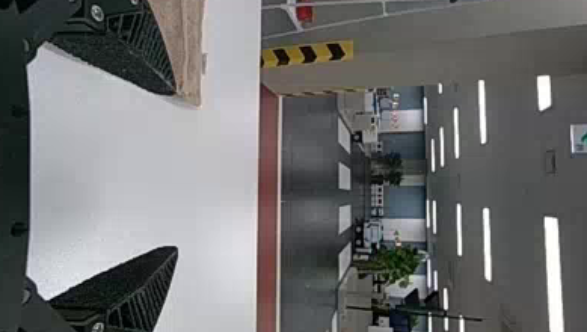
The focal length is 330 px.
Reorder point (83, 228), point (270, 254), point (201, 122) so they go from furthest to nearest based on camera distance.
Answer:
point (270, 254), point (201, 122), point (83, 228)

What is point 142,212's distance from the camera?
308 millimetres

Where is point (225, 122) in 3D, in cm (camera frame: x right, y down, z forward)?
(-9.4, -6.0, 46.0)

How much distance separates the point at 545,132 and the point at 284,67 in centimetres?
306.9

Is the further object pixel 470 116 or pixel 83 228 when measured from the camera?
pixel 470 116

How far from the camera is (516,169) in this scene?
4314mm

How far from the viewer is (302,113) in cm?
405.0

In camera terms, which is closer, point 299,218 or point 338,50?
point 338,50

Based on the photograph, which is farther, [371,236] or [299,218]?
[371,236]

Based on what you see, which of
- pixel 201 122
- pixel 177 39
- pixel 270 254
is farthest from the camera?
pixel 270 254

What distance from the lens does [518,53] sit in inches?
81.79

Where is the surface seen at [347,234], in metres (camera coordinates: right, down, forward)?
(1.275, 1.610, 7.626)

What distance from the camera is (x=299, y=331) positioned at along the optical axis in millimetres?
3716

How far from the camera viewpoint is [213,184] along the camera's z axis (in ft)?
1.400

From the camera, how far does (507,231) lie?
15.312 feet

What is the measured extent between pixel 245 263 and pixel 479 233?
22.467ft

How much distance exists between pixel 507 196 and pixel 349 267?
4136mm

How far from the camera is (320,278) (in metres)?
4.841

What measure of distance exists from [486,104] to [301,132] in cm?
375.3

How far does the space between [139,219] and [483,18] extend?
2.217 meters

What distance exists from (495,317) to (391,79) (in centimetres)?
482.3

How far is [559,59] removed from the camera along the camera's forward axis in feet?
7.016

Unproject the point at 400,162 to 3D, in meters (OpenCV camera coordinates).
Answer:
(3.411, -0.118, 10.324)
